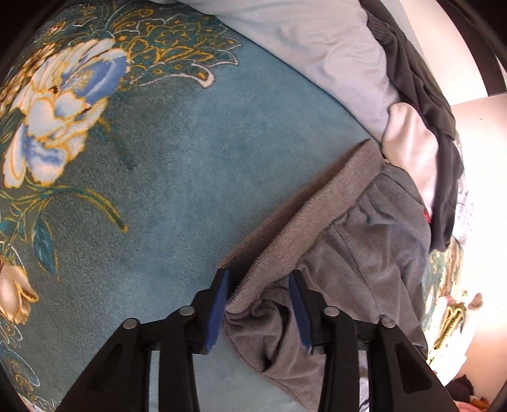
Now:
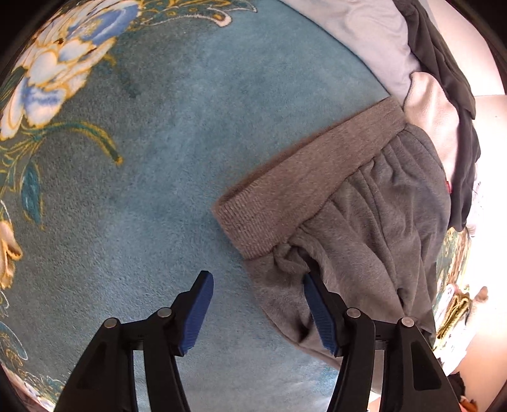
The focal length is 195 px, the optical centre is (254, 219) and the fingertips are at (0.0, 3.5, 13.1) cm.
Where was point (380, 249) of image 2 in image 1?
[357, 287]
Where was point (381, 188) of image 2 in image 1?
[355, 232]
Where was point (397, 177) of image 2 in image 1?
[372, 220]
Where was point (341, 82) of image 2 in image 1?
[319, 132]
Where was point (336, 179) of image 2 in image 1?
[310, 241]
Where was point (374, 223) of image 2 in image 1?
[347, 268]
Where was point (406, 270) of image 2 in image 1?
[385, 299]
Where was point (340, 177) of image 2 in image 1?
[315, 237]
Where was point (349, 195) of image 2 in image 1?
[321, 250]
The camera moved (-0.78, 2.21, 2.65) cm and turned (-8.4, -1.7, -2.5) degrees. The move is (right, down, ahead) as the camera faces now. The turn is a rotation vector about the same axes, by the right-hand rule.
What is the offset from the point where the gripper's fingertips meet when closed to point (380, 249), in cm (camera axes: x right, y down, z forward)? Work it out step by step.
Match in image 1: (357, 287)
Lens distortion: too large to triangulate
Depth by eye: about 14.8 cm
Right of the camera: about 11.4 cm
Down from the camera: about 2.7 cm
From the fingertips = (right, down, depth) - fingertips = (11.4, 2.7, 14.8) - (0.0, 3.5, 13.1) = (11.4, -0.8, 1.7) cm
Would the fingertips close on that exact spot? no
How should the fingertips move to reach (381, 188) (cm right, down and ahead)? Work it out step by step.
Match in image 1: (355, 232)
Lens distortion: too large to triangulate
Depth by eye: about 15.7 cm
Right of the camera: about 12.1 cm
Down from the camera: about -3.0 cm
From the fingertips = (right, down, depth) - fingertips = (12.1, -3.0, 15.7) - (0.0, 3.5, 13.1) = (12.1, -6.5, 2.6) cm
Would the fingertips close on that exact spot? no
